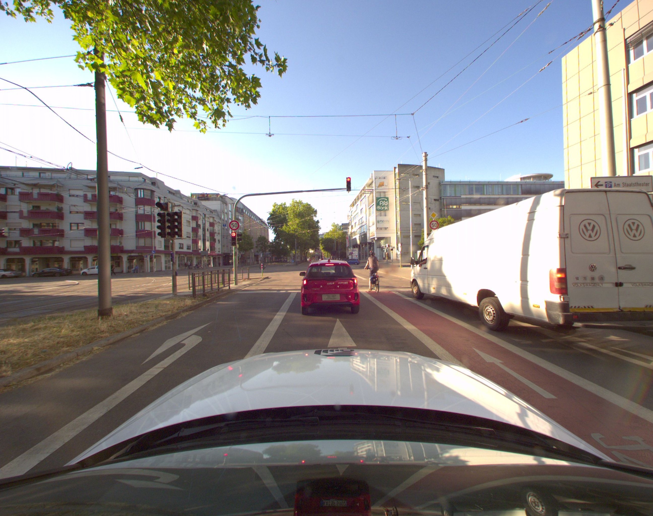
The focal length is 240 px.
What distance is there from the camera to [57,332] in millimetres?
4698

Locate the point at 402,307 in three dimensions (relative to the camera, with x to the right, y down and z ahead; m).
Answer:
(2.19, 1.55, 7.47)

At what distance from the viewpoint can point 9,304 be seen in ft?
33.2

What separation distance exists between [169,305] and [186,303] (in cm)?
44

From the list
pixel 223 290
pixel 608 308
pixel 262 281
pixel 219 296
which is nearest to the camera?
pixel 608 308

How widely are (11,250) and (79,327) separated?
185 ft

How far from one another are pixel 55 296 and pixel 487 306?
18.9m

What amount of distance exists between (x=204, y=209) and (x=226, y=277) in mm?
70026

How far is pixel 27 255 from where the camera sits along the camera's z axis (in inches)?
1503

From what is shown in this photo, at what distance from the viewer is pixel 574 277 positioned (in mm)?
3760

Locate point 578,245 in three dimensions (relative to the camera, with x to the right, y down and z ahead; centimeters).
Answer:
(386, -17, 382)

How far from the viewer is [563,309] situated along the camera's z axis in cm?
365

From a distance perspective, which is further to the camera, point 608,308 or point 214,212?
point 214,212

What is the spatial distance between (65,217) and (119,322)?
173ft

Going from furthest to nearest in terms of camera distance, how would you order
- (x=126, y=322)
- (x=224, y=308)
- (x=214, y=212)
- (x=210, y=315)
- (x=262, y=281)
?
(x=214, y=212), (x=262, y=281), (x=224, y=308), (x=210, y=315), (x=126, y=322)

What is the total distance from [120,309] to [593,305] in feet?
33.3

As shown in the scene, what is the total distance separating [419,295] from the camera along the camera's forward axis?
899 centimetres

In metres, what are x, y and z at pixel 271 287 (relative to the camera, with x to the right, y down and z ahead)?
(-3.20, 1.63, 13.07)

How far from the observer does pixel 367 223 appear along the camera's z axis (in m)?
76.8

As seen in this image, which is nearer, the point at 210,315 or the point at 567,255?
the point at 567,255

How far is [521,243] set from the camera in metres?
4.39

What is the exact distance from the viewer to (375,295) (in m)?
10.1
